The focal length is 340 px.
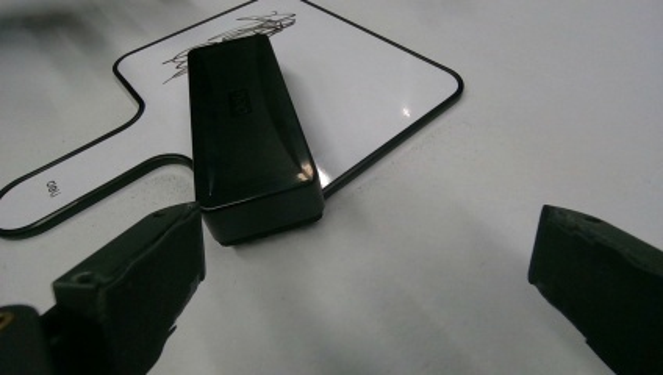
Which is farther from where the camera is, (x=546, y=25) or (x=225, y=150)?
(x=546, y=25)

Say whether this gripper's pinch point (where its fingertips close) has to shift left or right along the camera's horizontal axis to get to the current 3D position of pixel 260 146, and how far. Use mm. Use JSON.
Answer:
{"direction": "left", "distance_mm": 39}

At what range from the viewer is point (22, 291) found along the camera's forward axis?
147 millimetres

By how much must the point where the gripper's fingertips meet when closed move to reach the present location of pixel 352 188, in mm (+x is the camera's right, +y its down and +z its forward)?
(2, -6, 54)

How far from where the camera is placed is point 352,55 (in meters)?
0.231

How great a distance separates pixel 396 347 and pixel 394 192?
0.069 metres

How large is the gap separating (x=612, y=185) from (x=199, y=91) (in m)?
0.205

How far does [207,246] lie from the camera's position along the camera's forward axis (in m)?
0.155

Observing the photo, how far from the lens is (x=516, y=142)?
0.177m

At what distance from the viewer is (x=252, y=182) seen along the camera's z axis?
0.132 metres

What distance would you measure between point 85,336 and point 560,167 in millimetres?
192

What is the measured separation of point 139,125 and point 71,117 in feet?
0.189

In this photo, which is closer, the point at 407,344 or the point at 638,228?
the point at 407,344

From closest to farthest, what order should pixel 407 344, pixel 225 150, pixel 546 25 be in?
1. pixel 407 344
2. pixel 225 150
3. pixel 546 25

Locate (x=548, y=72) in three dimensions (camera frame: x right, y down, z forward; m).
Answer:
(0.137, -0.072, 0.212)

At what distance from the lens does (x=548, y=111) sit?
0.190 m

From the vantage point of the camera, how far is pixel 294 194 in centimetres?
13.2

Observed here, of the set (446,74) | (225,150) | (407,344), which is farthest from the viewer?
(446,74)

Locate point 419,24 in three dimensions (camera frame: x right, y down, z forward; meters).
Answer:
(0.067, -0.122, 0.254)

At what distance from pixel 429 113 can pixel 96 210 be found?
0.600ft

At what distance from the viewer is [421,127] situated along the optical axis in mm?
187

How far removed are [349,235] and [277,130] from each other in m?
0.056

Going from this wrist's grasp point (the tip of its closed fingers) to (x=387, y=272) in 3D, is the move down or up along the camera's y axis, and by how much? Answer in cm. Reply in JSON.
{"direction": "down", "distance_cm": 2.8}

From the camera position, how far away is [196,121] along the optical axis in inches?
6.22

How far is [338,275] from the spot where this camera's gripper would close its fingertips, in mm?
41

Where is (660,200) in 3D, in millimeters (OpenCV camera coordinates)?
(149, 6, 152)

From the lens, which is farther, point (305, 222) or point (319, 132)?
point (319, 132)
